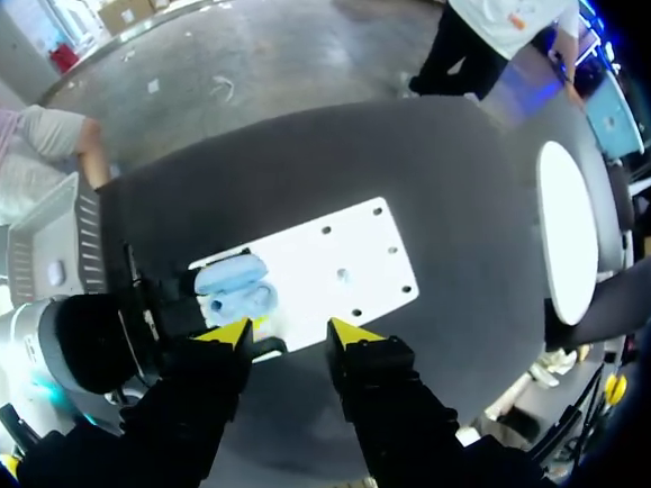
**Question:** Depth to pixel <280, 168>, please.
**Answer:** approximately 13.0 in

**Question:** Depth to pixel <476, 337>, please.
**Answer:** approximately 13.2 in

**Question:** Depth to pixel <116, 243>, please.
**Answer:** approximately 10.9 in

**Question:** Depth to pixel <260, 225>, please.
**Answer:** approximately 12.4 in

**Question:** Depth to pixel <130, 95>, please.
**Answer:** approximately 40.3 in

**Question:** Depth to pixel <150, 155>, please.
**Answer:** approximately 40.0 in

